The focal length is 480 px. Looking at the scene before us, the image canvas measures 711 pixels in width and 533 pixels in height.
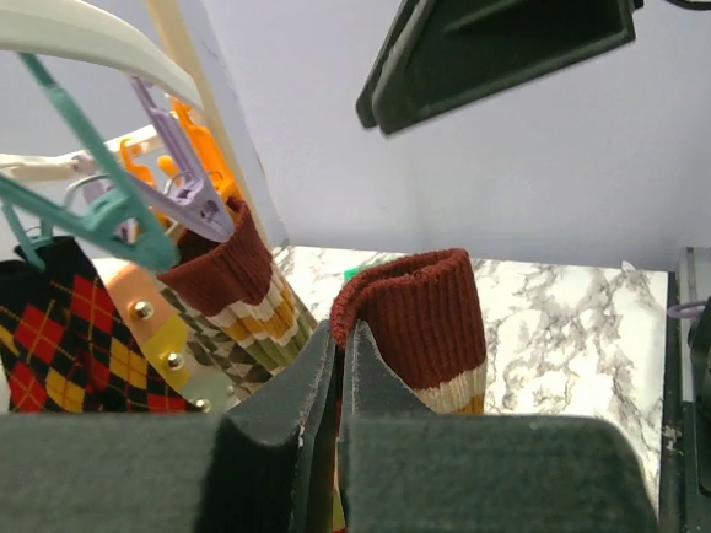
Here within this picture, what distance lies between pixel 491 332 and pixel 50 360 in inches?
20.40

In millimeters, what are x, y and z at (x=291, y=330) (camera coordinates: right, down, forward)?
(-36, 36, 273)

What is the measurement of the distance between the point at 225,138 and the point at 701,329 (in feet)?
1.537

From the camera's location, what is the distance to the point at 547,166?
73.7 cm

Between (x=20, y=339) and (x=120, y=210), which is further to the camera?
(x=20, y=339)

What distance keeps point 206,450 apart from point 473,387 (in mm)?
142

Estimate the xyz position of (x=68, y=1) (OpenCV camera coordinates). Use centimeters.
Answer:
(-7.3, -6.7, 12.3)

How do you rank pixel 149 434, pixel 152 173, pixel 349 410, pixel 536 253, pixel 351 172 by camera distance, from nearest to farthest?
pixel 149 434
pixel 349 410
pixel 152 173
pixel 536 253
pixel 351 172

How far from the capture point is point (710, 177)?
644mm

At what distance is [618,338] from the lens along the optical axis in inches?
23.67

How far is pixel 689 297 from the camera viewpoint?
631 millimetres

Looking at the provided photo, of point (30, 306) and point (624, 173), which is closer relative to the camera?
point (30, 306)

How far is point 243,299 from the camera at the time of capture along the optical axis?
0.250 meters

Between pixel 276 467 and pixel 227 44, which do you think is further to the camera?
pixel 227 44

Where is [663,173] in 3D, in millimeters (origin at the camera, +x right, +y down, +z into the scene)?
(438, -132, 668)

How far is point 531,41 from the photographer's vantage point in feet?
0.493

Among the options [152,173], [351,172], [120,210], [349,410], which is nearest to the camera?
[349,410]

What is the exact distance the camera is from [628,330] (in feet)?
1.999

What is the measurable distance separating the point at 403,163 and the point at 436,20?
0.712 metres

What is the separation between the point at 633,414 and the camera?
50.8cm

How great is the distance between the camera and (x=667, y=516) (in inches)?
16.38

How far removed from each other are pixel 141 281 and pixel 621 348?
1.890 feet

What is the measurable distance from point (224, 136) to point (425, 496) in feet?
1.537
